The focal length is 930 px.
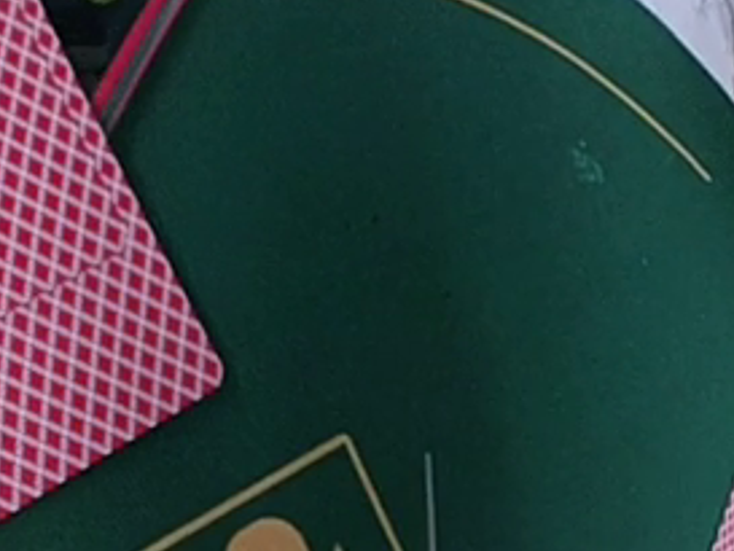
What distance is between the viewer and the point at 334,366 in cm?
16.2

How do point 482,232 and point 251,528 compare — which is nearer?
point 251,528

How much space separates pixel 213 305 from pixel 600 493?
0.098m

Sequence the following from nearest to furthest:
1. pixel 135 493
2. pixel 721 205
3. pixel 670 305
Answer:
pixel 135 493 < pixel 670 305 < pixel 721 205

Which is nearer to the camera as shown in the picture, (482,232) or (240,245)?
(240,245)

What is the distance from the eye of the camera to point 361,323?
0.168 meters

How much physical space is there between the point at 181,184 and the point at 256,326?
0.027 m

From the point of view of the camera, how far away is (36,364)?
0.124 metres

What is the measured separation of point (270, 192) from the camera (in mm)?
162

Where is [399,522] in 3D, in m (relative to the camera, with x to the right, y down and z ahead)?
(0.006, 0.044, 0.162)

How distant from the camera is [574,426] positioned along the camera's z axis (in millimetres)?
194

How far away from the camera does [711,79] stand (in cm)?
26.2

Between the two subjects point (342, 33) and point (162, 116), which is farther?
point (342, 33)

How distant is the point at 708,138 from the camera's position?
252mm

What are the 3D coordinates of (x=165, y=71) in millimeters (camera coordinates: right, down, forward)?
(-35, -35, 155)

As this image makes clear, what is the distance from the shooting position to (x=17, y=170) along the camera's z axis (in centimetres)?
12.6

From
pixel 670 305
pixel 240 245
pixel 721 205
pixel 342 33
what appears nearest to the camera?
pixel 240 245

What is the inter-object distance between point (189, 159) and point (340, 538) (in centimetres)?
6.9

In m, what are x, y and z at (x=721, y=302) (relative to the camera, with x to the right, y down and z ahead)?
(0.096, 0.007, 0.239)

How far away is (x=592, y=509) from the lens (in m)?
0.192

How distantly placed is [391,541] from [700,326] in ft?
0.371

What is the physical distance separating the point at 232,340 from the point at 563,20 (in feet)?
0.411

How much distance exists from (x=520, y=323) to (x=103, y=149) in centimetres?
9.6
